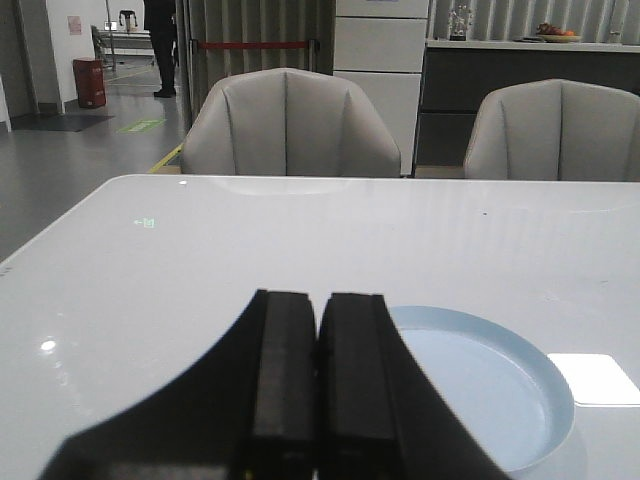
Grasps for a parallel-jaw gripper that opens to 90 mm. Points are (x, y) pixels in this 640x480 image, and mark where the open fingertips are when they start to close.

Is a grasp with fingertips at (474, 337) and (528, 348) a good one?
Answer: No

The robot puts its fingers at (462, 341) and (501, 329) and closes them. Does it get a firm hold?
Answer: Yes

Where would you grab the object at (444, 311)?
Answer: [[539, 398], [601, 439]]

